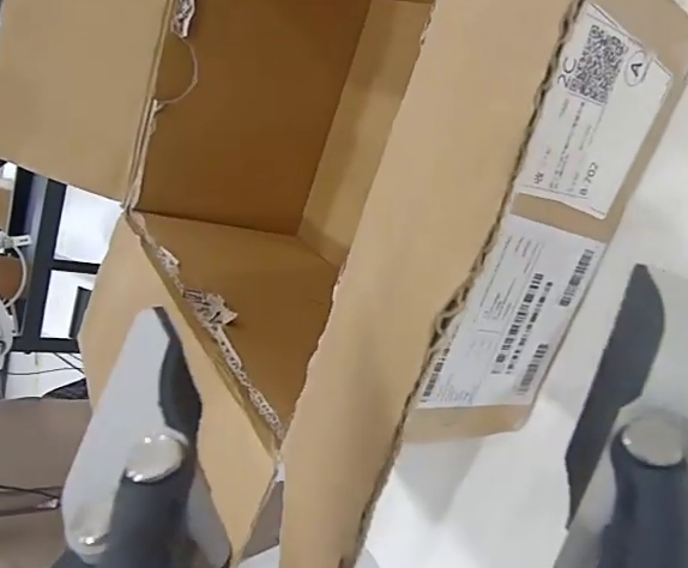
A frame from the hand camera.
How far from the camera would you say the surface at (119, 188) is? Roughly is fine.
Answer:
Around 40 centimeters
Taking the surface at (79, 566) as the reference, how far behind it is the surface at (218, 355) in depth? Roughly is fine.
Answer:
Around 20 centimeters
Report the depth value at the surface at (266, 177). Roughly is fine.
Answer:
Around 45 centimeters
What's the camera's distance to the surface at (233, 149)? Roughly is fine.
Answer:
Around 42 centimeters
